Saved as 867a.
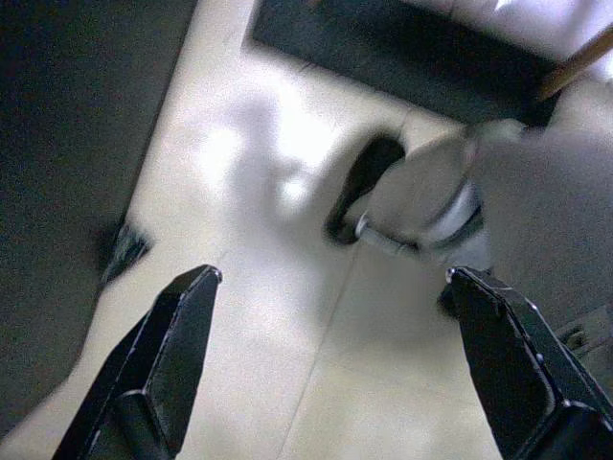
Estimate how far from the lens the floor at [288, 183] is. Roughly 63.6 cm
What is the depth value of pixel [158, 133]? Roughly 61.1 cm
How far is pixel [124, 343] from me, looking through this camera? Roughly 7.5 cm
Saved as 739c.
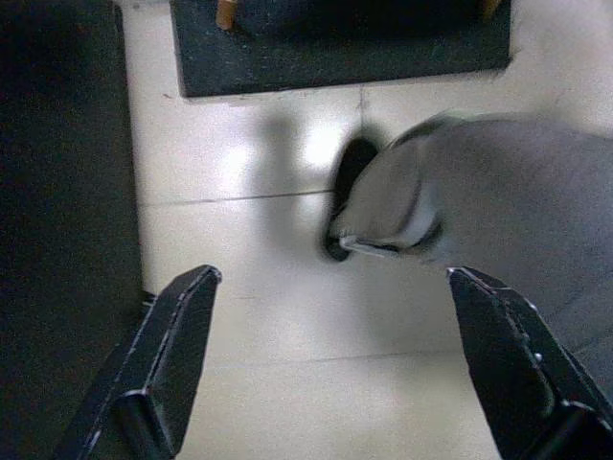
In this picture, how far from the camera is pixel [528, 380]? Roughly 7.3 cm
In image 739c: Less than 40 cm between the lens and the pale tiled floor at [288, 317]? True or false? False
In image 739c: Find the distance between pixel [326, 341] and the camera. Roughly 67.1 cm
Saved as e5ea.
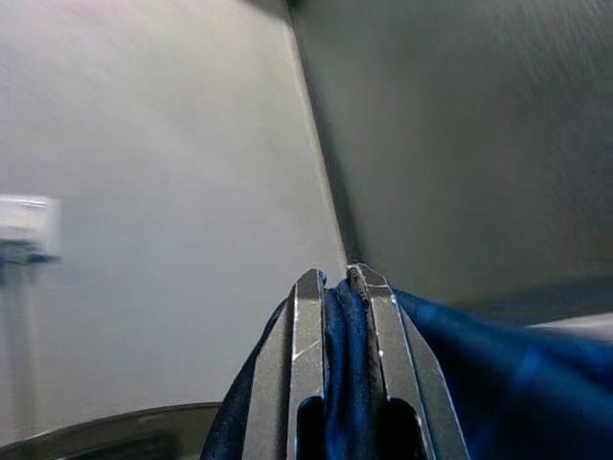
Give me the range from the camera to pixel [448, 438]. Roughly 6.3 cm
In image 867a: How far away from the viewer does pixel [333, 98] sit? Roughly 61.3 cm
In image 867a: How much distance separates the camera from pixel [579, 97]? Roughly 60.5 cm
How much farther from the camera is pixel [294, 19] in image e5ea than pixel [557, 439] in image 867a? 96.9 cm
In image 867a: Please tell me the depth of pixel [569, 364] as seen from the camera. Roughly 7.1 cm
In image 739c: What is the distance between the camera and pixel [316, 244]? Roughly 64.2 cm
